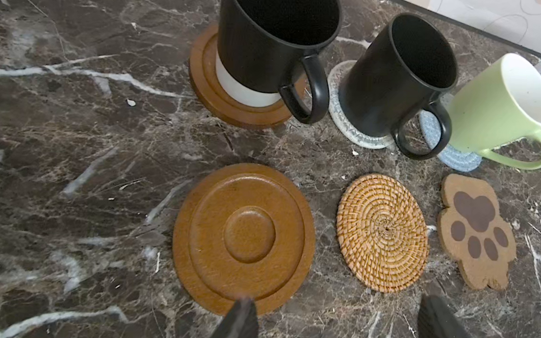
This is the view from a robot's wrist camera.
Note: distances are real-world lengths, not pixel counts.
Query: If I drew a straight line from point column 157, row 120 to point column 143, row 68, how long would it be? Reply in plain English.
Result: Straight-line distance, point column 157, row 120 to point column 143, row 68: 0.047 m.
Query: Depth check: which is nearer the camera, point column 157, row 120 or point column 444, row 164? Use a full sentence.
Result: In the depth comparison of point column 157, row 120 and point column 444, row 164, the closer one is point column 157, row 120.
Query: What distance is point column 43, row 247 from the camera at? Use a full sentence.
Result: From the lens, point column 43, row 247 is about 0.243 m away.
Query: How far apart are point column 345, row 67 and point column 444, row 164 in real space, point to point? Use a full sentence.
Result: The direct distance between point column 345, row 67 and point column 444, row 164 works out to 0.165 m.
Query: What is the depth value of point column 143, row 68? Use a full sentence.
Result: Seen from the camera, point column 143, row 68 lies at a depth of 0.297 m.
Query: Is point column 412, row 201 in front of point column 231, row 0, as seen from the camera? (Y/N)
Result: N
